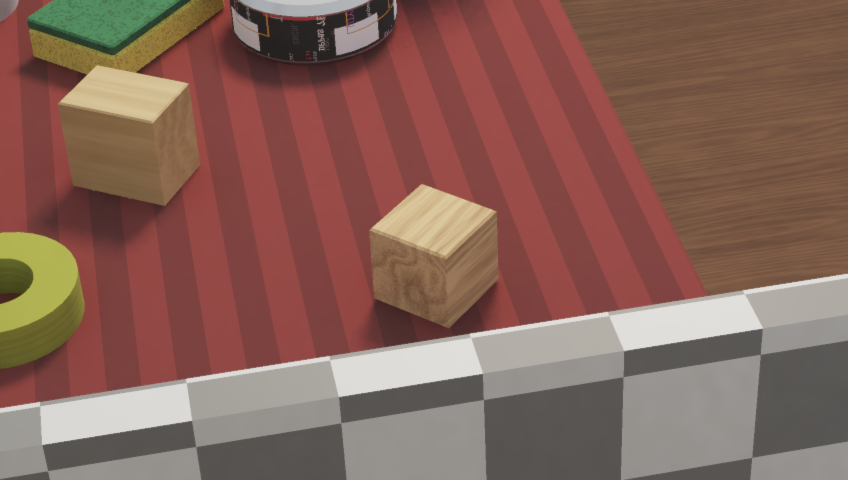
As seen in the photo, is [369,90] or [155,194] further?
[369,90]

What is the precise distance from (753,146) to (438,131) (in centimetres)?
118.0

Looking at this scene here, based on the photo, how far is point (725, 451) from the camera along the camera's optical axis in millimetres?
648

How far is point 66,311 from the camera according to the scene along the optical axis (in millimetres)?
797

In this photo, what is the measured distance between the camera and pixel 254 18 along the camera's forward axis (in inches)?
37.64

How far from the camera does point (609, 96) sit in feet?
6.992

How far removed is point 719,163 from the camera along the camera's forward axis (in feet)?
6.628

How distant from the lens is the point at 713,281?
1.863 metres

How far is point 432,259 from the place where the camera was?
2.556 ft

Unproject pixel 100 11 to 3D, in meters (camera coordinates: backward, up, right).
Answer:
(-0.971, 0.115, -0.163)

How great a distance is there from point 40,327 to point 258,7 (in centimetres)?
23.6

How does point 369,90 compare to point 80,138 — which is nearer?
point 80,138

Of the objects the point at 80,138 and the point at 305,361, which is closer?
the point at 305,361

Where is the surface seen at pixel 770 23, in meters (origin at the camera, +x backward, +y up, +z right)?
(-2.240, 0.252, 0.404)

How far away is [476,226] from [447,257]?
0.023 meters

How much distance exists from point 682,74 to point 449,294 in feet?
4.650

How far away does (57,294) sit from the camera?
0.796 m
